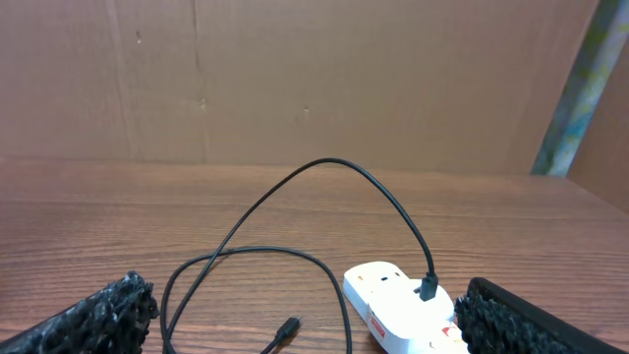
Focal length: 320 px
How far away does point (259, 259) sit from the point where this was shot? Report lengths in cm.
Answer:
38.2 centimetres
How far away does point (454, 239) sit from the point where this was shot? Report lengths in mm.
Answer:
437 millimetres
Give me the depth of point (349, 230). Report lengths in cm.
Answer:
44.5 centimetres
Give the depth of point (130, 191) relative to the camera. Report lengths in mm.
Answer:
515 millimetres
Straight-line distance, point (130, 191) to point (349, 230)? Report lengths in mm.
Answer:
358 millimetres
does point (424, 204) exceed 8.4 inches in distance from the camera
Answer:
Yes
